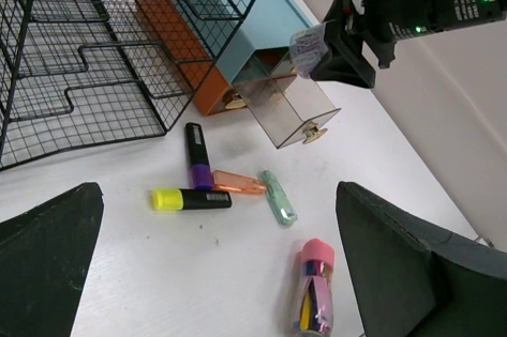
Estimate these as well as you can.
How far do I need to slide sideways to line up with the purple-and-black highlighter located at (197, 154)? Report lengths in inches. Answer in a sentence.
The horizontal offset in the image from the tool tip to the purple-and-black highlighter located at (197, 154) is 1.5 inches to the left.
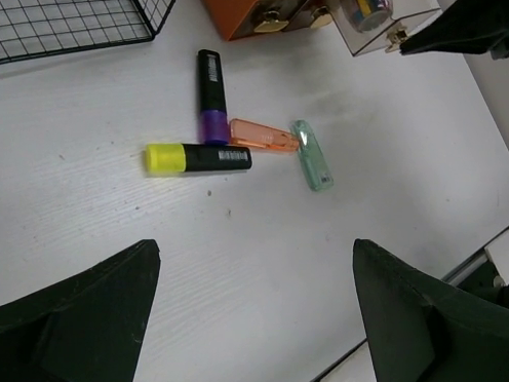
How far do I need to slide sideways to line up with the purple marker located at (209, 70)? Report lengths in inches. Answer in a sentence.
The horizontal offset in the image from the tool tip to the purple marker located at (209, 70) is 2.1 inches to the left.
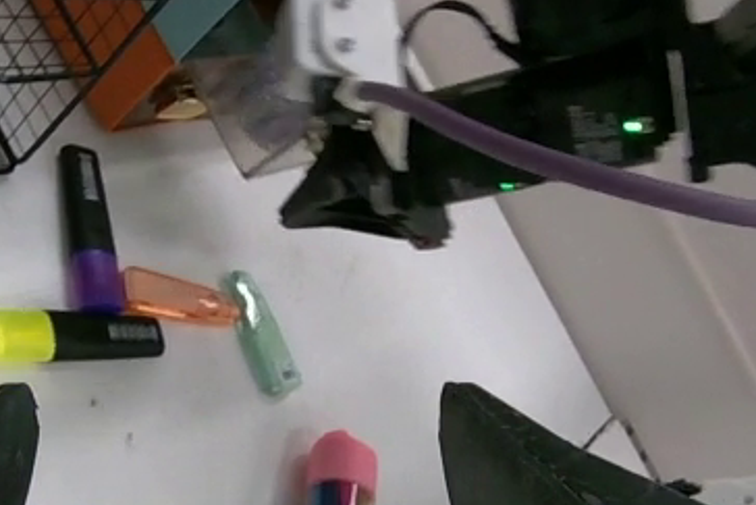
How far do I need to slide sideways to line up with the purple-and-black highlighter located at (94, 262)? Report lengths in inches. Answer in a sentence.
The horizontal offset in the image from the tool tip to the purple-and-black highlighter located at (94, 262) is 3.3 inches to the left.
